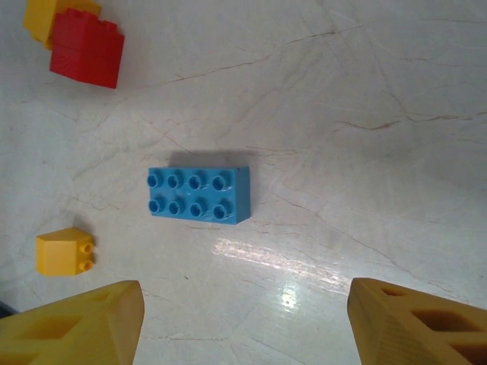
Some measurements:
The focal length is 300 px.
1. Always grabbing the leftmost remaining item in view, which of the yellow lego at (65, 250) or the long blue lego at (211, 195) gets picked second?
the long blue lego
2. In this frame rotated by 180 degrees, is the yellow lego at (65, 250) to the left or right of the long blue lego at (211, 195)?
right
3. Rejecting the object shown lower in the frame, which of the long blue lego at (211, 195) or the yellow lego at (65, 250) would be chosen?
the long blue lego
